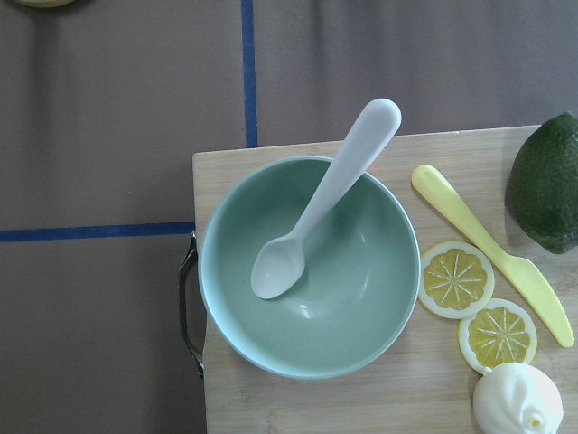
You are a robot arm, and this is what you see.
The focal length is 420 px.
Prompt: What is the distance between the camera and the white spoon seen at (334, 195)? I need it in cm. A rough figure will do. Reply in plain English.
Response: Its depth is about 26cm.

Prompt: Estimate how far from the lens the wooden board seen at (362, 398) is. I need it in cm. A rough figure will do. Reply in plain English.
Response: 32cm.

Prompt: Give me the direct distance from the spot at pixel (508, 271) to the wooden board seen at (362, 398). I need it in cm. A rough figure will do. Reply in plain English.
Response: About 15cm, straight-line.

Prompt: Range to the yellow knife seen at (491, 252)? I need it in cm. A rough figure will do. Reply in plain English.
Response: Close to 32cm.

Prompt: How far away from the viewer does the green bowl seen at (362, 299) sit? I need it in cm. A rough figure will do. Reply in plain English.
Response: Maybe 29cm.

